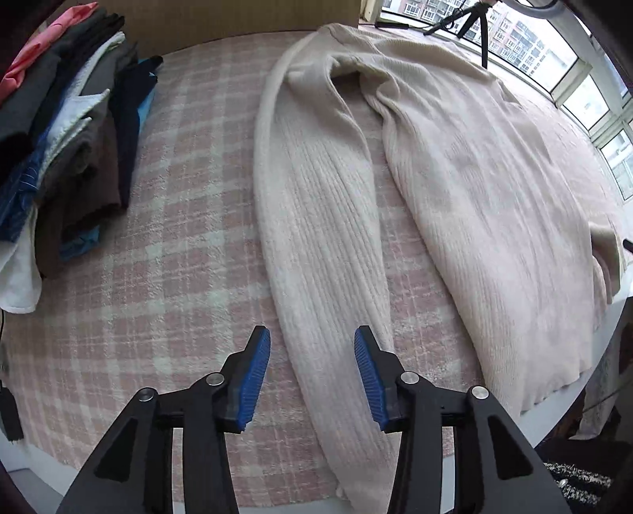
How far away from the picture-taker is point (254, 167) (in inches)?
5.85

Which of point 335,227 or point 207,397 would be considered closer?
point 207,397

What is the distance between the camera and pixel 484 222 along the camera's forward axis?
0.506 feet

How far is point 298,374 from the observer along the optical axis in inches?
4.76

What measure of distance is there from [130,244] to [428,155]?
231 millimetres

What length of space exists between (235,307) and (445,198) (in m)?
0.16

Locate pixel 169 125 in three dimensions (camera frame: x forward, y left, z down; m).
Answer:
(0.175, 0.136, -0.135)

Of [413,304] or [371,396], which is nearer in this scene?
[371,396]

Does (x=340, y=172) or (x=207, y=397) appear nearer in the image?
(x=207, y=397)

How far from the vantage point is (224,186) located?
0.15m

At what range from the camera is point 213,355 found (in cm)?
12.3

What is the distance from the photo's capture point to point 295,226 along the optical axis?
0.457 ft

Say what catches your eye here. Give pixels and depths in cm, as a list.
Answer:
- pink plaid cloth (166, 276): 13.3 cm
- cream ribbed sweater (486, 189): 16.5 cm

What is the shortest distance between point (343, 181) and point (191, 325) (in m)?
0.13

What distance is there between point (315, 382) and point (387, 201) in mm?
122

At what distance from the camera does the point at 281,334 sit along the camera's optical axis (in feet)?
0.42

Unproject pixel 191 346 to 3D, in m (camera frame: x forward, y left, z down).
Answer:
(0.123, 0.070, 0.046)

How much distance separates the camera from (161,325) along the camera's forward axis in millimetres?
124
